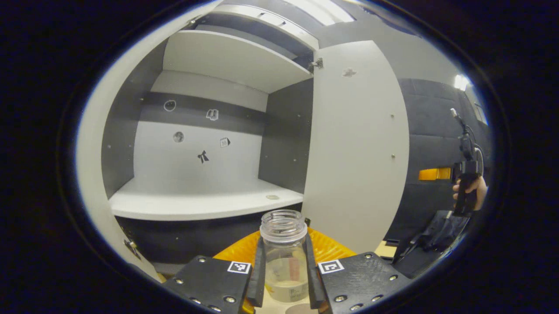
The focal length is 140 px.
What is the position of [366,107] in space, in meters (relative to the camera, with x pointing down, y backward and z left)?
(-0.136, -0.261, -0.204)

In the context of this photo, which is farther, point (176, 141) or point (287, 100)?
point (287, 100)

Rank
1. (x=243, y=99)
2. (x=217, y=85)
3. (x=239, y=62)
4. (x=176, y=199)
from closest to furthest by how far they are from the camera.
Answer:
1. (x=176, y=199)
2. (x=239, y=62)
3. (x=217, y=85)
4. (x=243, y=99)

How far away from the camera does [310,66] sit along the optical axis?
386 millimetres

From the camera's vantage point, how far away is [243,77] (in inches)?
17.37

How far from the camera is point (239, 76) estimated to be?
43.2 centimetres

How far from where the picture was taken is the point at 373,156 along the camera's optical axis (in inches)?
9.85

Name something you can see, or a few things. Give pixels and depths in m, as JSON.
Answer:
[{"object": "cabinet", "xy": [205, 205], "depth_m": 0.242}]

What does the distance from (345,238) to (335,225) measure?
0.175 ft

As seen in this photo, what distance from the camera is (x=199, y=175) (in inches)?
17.31

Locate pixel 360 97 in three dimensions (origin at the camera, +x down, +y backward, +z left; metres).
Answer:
(-0.174, -0.270, -0.200)

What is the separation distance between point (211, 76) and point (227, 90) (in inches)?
3.91

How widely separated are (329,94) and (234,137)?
377mm

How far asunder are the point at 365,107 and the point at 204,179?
21.95 inches

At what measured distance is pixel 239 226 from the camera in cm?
48.0

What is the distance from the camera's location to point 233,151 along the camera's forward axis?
51.7cm

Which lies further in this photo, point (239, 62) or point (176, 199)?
point (239, 62)

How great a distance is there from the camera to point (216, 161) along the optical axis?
0.480 m
